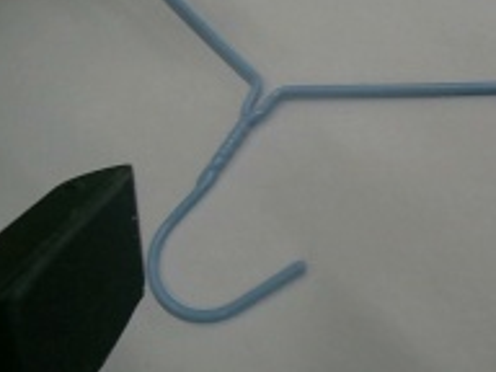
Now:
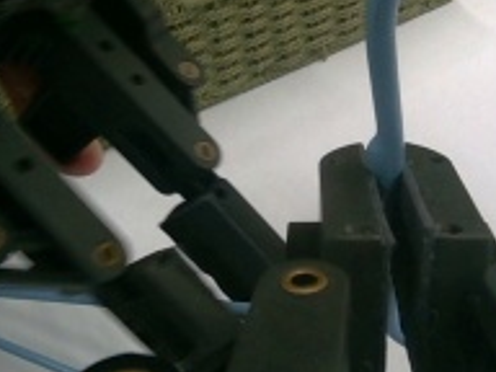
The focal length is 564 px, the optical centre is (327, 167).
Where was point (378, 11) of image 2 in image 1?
out of view
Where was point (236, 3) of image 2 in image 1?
out of view
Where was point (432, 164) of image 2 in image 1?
out of view
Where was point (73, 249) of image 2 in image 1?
out of view
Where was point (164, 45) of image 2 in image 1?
out of view
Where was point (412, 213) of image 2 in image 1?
on the gripper
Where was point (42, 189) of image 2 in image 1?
out of view
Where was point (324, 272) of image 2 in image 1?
on the gripper
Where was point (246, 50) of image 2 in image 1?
out of view
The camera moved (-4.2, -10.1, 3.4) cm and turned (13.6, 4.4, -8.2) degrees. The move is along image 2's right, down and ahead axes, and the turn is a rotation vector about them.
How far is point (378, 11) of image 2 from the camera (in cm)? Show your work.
Match in image 1: out of view, so can't triangulate
Estimated depth ~ 8.5 cm
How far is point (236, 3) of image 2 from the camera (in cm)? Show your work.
Match in image 1: out of view, so can't triangulate
Estimated depth ~ 33.1 cm
